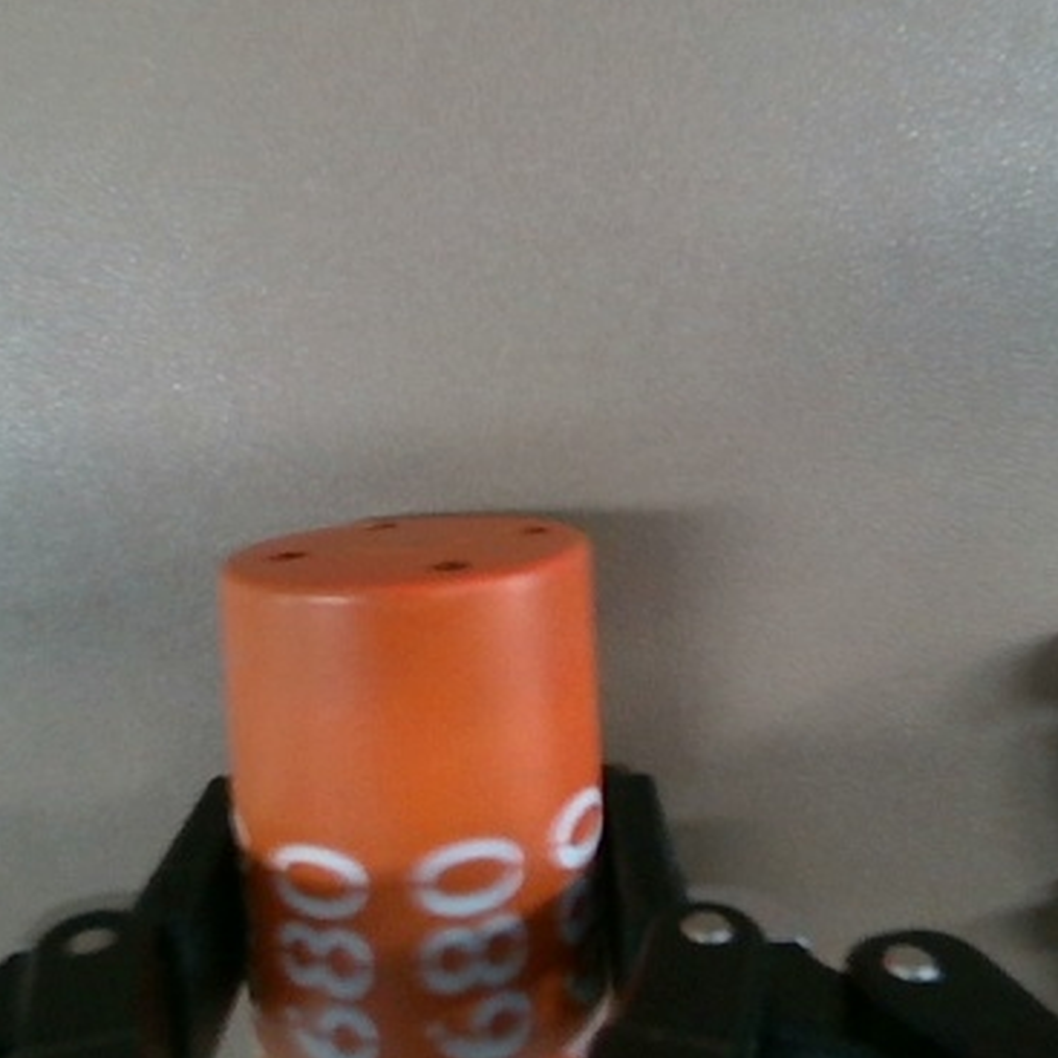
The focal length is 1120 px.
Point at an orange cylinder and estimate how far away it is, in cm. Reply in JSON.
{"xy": [413, 652], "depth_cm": 12.2}
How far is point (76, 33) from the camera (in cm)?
15.8
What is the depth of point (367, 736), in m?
0.123
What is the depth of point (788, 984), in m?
0.110
